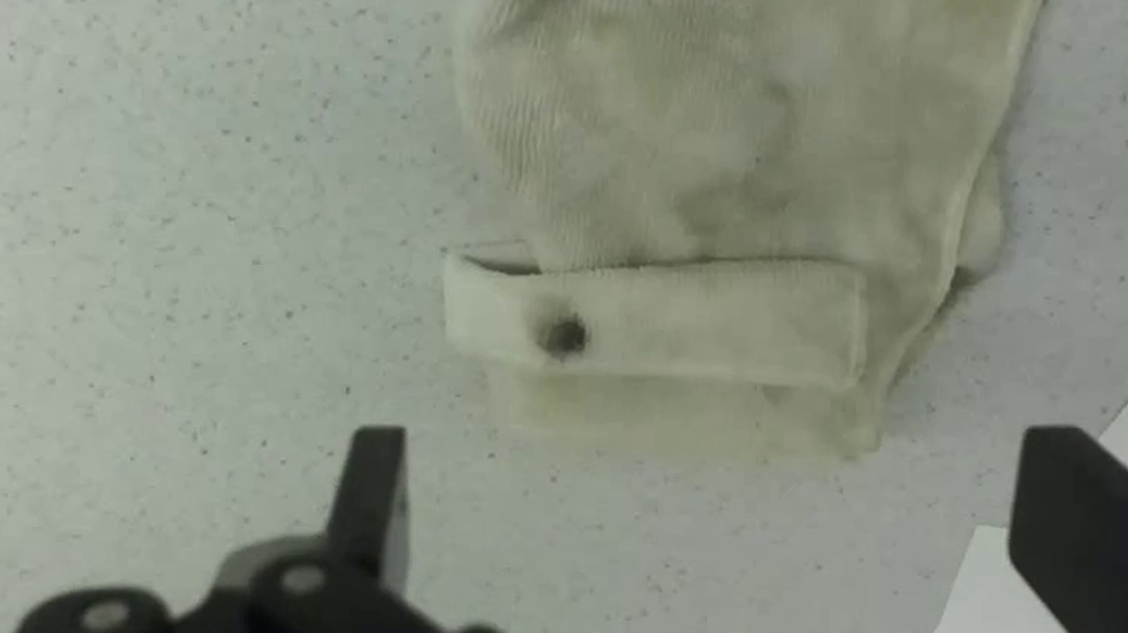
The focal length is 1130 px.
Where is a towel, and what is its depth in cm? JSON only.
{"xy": [728, 87], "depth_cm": 30.9}
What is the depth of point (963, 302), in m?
0.367
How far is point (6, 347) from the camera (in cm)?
36.5
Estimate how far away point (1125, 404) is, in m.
0.394
